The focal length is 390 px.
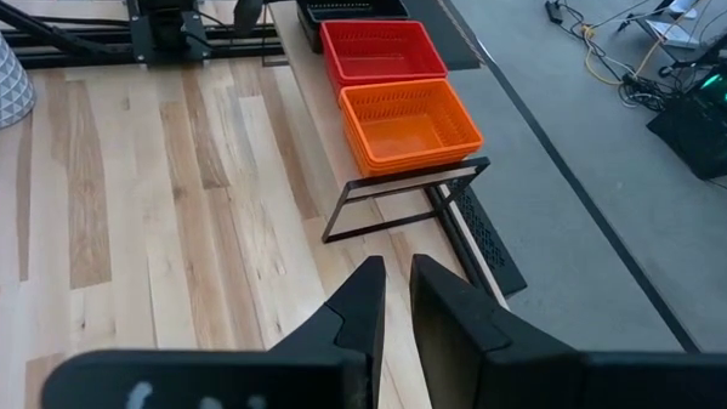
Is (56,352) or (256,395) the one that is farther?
(56,352)

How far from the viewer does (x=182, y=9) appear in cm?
66.5

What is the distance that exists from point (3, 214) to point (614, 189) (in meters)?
2.40

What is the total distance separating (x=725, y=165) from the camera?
2.22 m

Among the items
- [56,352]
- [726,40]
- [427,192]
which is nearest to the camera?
[56,352]

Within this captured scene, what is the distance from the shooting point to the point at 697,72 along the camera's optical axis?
2.83m

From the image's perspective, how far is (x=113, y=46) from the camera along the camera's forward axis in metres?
0.68

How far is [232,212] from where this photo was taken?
0.59 m

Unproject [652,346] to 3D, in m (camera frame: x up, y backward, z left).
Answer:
(-0.588, -1.629, -1.194)

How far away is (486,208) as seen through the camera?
1.82 metres

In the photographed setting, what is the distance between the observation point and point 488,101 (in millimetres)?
2264

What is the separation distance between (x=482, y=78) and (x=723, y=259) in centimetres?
156.2

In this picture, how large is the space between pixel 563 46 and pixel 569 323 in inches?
81.71

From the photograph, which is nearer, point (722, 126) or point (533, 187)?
point (533, 187)

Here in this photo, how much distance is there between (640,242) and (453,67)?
136.7 centimetres

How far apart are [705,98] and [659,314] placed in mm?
1346

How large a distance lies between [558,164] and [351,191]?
6.467ft

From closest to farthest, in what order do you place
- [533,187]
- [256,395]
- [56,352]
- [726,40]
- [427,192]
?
[256,395] → [56,352] → [427,192] → [533,187] → [726,40]

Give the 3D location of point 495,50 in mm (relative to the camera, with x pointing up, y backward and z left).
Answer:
(1007, -2581, -862)

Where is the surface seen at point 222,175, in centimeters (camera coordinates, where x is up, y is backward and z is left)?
(4.6, -62.2, 22.3)

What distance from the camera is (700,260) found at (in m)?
1.95

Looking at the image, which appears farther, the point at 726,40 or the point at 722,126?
the point at 726,40

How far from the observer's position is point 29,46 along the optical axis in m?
0.65
